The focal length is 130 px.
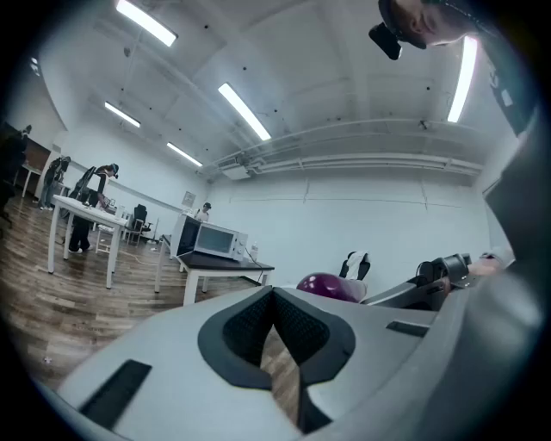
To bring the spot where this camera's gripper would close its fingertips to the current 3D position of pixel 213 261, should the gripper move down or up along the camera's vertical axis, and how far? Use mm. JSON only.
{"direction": "down", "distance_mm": 235}

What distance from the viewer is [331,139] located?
2363mm

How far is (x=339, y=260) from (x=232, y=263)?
1941 millimetres

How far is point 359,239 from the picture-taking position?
6.792 feet

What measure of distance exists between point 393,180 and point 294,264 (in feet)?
8.71

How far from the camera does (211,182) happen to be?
5192mm

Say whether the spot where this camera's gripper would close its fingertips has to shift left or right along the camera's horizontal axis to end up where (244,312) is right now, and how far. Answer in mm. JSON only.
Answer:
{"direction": "left", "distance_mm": 27}

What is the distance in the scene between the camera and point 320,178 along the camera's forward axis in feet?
9.29

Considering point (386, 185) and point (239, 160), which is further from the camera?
point (239, 160)

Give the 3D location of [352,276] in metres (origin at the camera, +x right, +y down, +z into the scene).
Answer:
(1.049, 0.767, 1.557)

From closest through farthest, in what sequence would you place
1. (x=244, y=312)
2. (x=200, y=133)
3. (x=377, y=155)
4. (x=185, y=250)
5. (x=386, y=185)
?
(x=244, y=312) → (x=185, y=250) → (x=377, y=155) → (x=386, y=185) → (x=200, y=133)

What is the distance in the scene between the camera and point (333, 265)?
216.1 cm

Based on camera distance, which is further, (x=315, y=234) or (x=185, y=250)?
(x=315, y=234)

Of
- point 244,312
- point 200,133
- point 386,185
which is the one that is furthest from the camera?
point 200,133

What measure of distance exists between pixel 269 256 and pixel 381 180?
2.90m

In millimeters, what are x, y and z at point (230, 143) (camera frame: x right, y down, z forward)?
(-1306, -2196, 3275)

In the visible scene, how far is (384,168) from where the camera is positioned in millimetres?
2144

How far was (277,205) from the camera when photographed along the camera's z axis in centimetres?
320.5

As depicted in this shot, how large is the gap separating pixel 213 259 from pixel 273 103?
2879 mm

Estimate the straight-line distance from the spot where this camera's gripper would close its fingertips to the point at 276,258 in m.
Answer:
2.78

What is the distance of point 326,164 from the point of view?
240.8cm

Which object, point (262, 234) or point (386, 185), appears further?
point (262, 234)

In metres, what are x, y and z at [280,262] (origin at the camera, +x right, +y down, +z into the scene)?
(0.087, 0.902, 2.710)

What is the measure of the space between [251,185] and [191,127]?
246.2 centimetres

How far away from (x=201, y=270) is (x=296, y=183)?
2887 mm

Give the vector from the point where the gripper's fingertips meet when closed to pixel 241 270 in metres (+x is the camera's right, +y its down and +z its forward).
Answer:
(-0.261, 0.310, 0.788)

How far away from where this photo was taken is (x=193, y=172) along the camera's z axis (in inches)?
176.24
